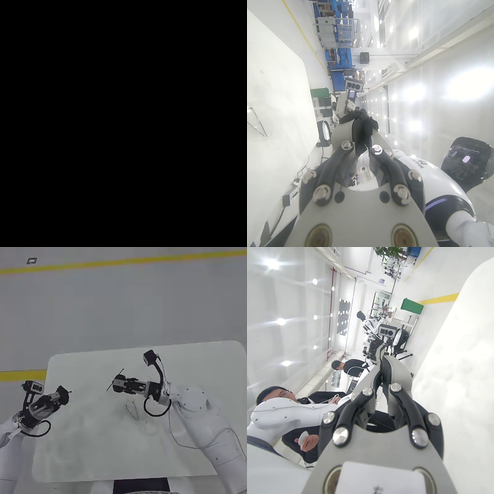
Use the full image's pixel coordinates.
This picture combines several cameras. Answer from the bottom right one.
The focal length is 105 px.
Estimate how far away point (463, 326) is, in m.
0.35
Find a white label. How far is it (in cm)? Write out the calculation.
Pixel: (384, 477)
Endpoints: (339, 477), (424, 477)
Apparent span = 424 - 339 = 85 px
Actual span ≈ 3.6 cm
Distance from the camera = focal length * actual span / apparent span = 105 * 3.6 / 85 = 4.4 cm
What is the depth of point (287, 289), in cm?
380.1
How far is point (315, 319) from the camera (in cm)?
534.3
